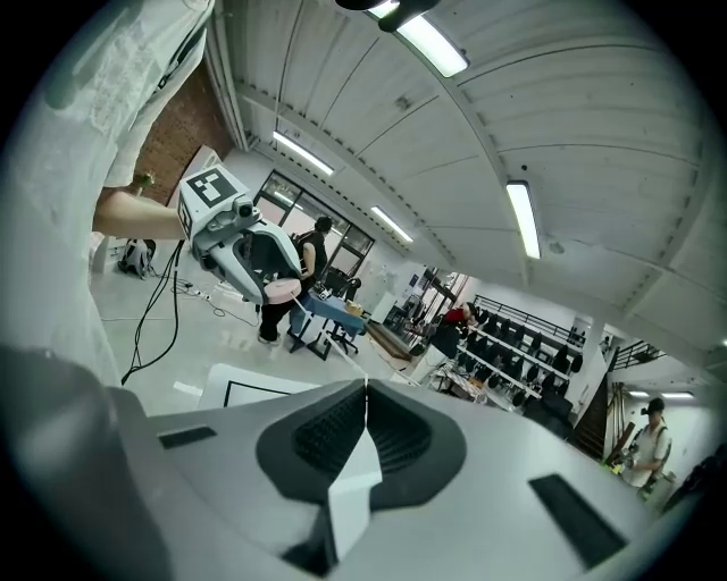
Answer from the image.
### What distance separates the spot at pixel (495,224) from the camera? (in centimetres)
~209.8 centimetres

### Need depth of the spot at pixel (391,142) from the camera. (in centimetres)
~175.8 centimetres

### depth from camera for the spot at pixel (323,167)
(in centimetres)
~250.4 centimetres

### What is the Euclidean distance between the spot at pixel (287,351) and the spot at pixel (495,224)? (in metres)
~3.370 metres

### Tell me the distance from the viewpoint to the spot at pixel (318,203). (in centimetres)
~433.5 centimetres

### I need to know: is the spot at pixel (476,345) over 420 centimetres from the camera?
no

